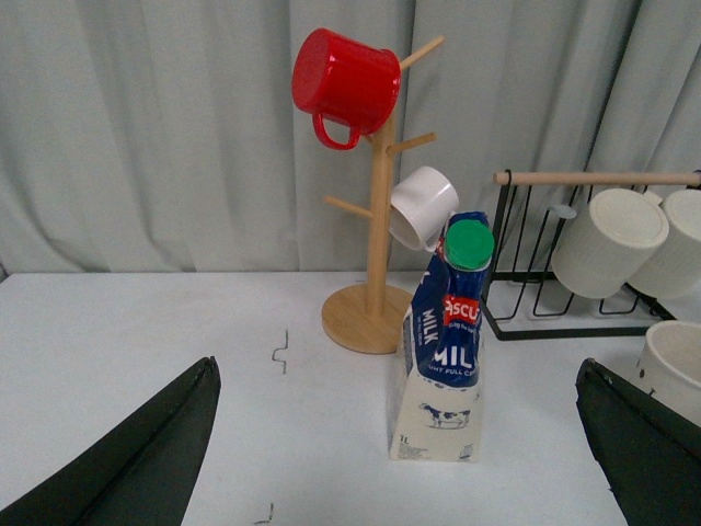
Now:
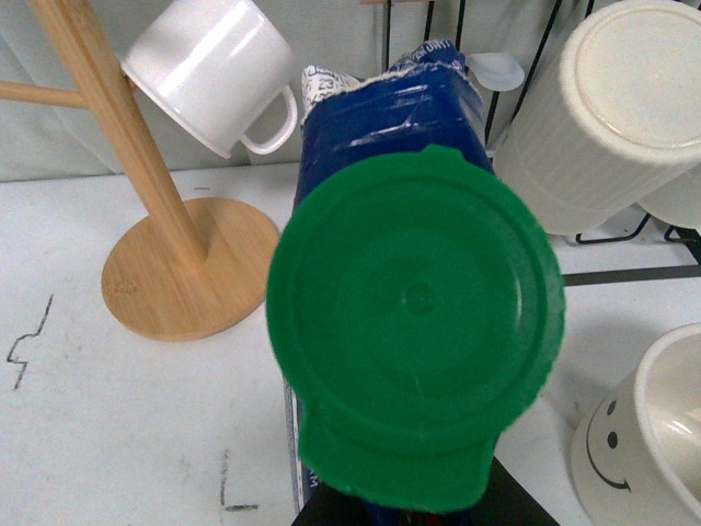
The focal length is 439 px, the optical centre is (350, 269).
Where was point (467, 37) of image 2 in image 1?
[531, 202]
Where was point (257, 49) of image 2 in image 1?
[449, 200]
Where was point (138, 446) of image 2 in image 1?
[370, 401]
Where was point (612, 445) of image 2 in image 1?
[642, 375]
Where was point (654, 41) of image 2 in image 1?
[626, 204]
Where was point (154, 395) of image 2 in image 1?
[370, 379]
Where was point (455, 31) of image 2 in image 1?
[525, 199]
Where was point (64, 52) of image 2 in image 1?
[376, 195]
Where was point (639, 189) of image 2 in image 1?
[631, 264]
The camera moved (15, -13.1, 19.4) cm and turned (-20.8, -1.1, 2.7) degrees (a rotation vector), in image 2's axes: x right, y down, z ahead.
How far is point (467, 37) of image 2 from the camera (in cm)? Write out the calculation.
In image 1: (531, 202)
Lens distortion: small
Corrected for the turn = (531, 202) rotated by (20.8, 1.1, -2.7) degrees = (559, 9)
Shift in x = 559 - 467 = 92 px
Pixels from centre = 559 - 350 = 209 px
Depth = (focal length * move right - pixels from centre * move ahead) / shift = (439 * 15 - 209 * 19.4) / 92 = (6585 - 4054.6) / 92 = 2530.4 / 92 = 27.5 cm
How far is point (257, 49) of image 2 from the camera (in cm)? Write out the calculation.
In image 1: (449, 200)
Lens distortion: small
Corrected for the turn = (449, 200) rotated by (20.8, 1.1, -2.7) degrees = (465, 12)
Shift in x = 465 - 257 = 208 px
Pixels from centre = 465 - 350 = 115 px
Depth = (focal length * move right - pixels from centre * move ahead) / shift = (439 * 15 - 115 * 19.4) / 208 = (6585 - 2231) / 208 = 4354 / 208 = 20.9 cm
